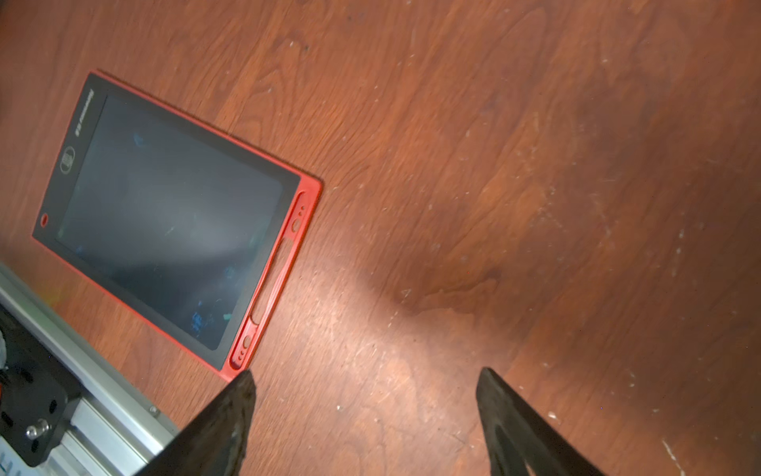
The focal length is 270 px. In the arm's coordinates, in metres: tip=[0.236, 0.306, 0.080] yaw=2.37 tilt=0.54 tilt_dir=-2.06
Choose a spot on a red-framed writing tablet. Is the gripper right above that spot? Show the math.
Red-framed writing tablet: pixel (165, 214)
Going straight down, the gripper lands at: (391, 330)
Error right in the image ≈ -0.164 m
Error up in the image ≈ 0.069 m
Image right, in the arm's axes = (cos(yaw), sin(yaw)) = (cos(2.37), sin(2.37)) = (-0.717, 0.697)
Image up, in the arm's axes = (-sin(yaw), cos(yaw)) = (-0.697, -0.717)
Move = error right × image right + error up × image up = -0.164 × (-0.717, 0.697) + 0.069 × (-0.697, -0.717) = (0.069, -0.164) m
Target = tip + move = (0.236, 0.306) + (0.069, -0.164) = (0.305, 0.142) m
Distance to move = √(0.069² + (-0.164)²) = 0.178 m
Lined up (within 0.02 m)? 0.178 ≥ 0.02, so no
